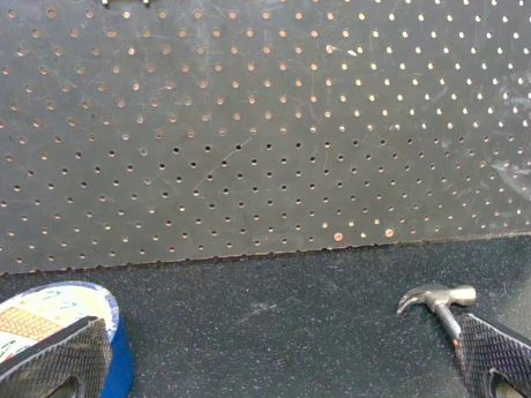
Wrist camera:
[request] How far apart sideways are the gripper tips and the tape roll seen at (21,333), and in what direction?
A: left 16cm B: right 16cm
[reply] A
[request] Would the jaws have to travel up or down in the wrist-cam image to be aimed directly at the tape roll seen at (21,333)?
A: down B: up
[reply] A
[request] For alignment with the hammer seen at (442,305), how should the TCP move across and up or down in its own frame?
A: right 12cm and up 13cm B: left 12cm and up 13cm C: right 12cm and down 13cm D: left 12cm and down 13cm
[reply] C
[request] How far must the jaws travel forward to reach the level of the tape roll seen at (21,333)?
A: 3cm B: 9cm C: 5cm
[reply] B
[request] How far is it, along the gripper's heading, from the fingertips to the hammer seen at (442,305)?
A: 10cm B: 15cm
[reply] B
